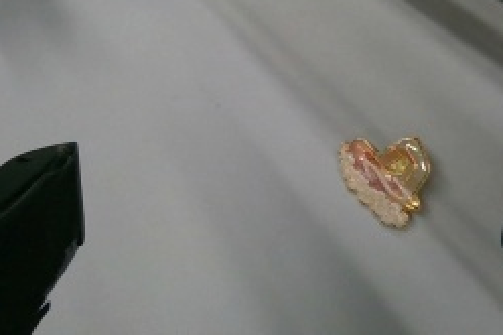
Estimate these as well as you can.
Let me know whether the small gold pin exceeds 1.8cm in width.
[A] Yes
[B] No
A
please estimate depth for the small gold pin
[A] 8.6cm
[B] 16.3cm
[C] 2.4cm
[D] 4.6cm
B
